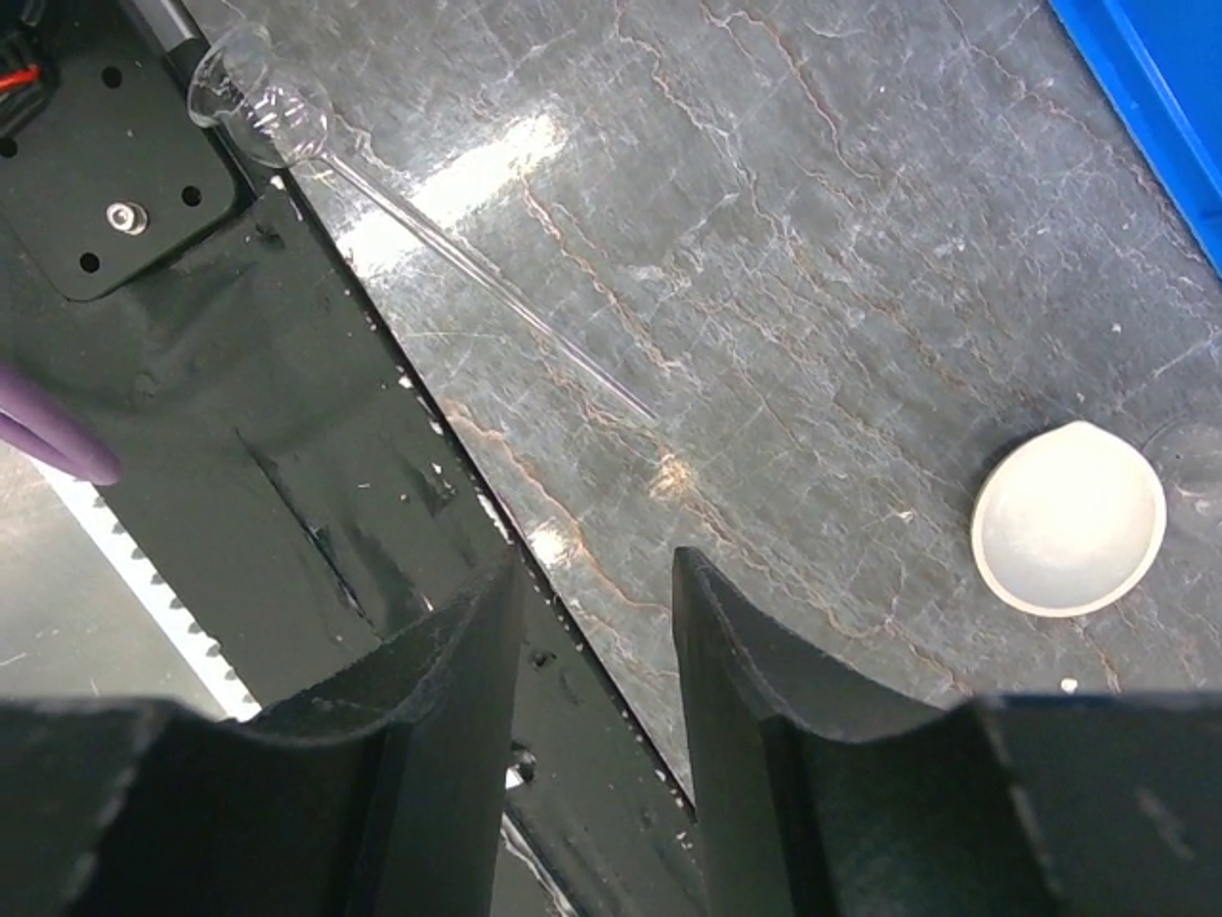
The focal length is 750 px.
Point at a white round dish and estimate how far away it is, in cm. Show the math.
Pixel: (1072, 514)
Endpoints: (987, 584), (1147, 463)
Size in pixels = √((1147 − 987)² + (584 − 463)²) = 201 px
Real size ≈ 6.5 cm
Distance from the camera = focal length × real size / size in pixels = 750 × 6.5 / 201 = 24.3 cm
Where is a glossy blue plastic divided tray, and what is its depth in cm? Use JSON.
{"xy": [1152, 52], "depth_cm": 21.7}
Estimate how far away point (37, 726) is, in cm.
3.4
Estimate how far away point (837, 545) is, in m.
0.272
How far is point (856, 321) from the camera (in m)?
0.256
